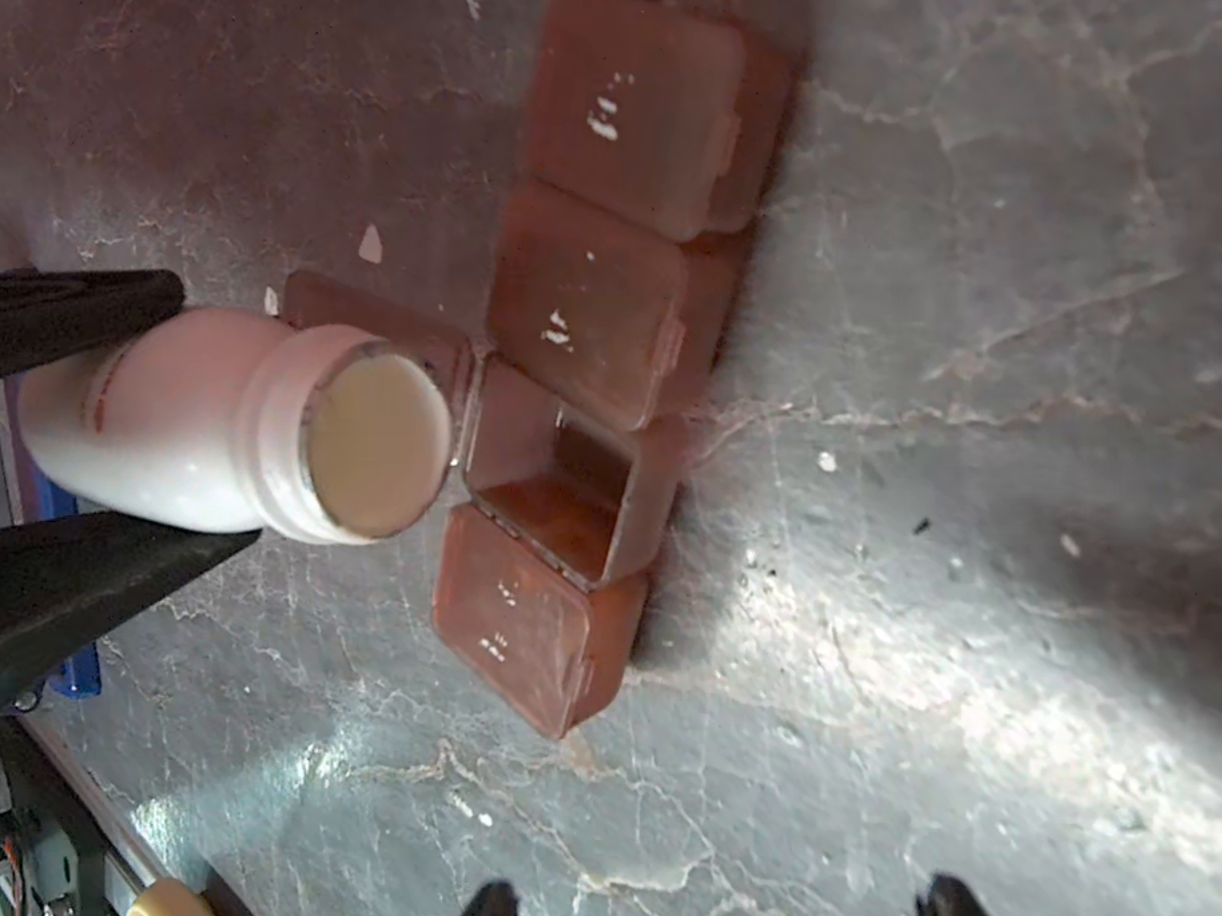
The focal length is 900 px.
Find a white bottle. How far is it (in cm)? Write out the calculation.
Location: (227, 425)
Endpoints: (222, 531), (245, 311)
Apparent size = √((245 − 222)² + (531 − 311)²) = 221 px
Actual size ≈ 3.1 cm
Distance = focal length × actual size / apparent size = 900 × 3.1 / 221 = 12.6 cm
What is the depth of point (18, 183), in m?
0.337
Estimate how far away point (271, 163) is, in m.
0.231
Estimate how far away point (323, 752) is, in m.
0.253
